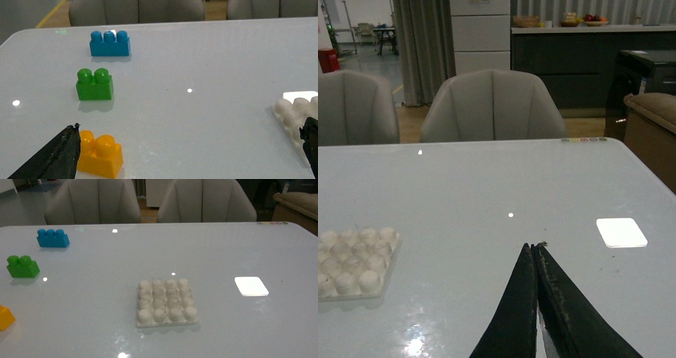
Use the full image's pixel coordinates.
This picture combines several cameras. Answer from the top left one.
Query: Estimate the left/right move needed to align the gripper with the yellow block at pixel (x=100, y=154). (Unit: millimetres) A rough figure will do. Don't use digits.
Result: eighty-six millimetres left
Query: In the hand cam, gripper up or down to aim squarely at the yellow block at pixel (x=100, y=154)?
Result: down
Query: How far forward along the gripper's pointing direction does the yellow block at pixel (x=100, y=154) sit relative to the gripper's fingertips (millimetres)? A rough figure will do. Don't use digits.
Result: one hundred seventy-eight millimetres
